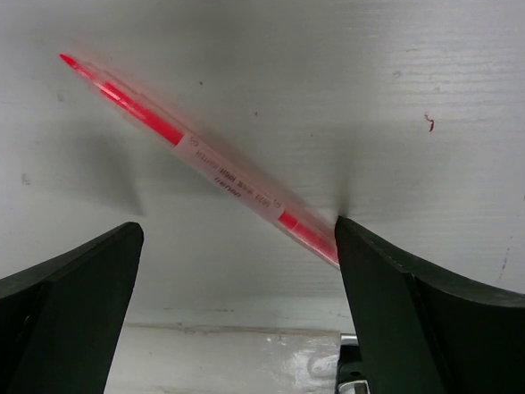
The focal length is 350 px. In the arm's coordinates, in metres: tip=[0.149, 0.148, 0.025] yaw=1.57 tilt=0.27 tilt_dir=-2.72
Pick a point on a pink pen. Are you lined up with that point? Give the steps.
Pink pen: pixel (287, 215)
Where the gripper would land: (239, 219)
Error right in the picture ≈ 0.021 m
Error up in the picture ≈ 0.007 m
Picture right, in the arm's axes = (cos(yaw), sin(yaw)) = (cos(1.57), sin(1.57)) = (0.001, 1.000)
Picture up, in the arm's axes = (-sin(yaw), cos(yaw)) = (-1.000, 0.001)
Move = error right · picture right + error up · picture up = 0.021 · (0.001, 1.000) + 0.007 · (-1.000, 0.001) = (-0.007, 0.021) m
Target = tip + move = (0.149, 0.148) + (-0.007, 0.021) = (0.142, 0.169) m
Distance to move = √((-0.007)² + 0.021²) = 0.022 m
Lined up (within 0.02 m)? 0.022 ≥ 0.02, so no
